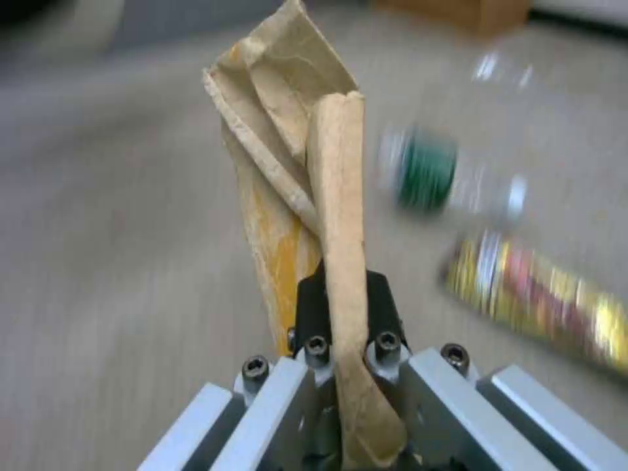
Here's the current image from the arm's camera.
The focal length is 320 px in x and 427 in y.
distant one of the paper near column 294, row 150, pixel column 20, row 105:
Pixel column 20, row 105.
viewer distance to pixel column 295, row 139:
5.6 in.
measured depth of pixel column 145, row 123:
20.3 in.
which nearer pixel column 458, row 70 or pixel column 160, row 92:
Pixel column 160, row 92.
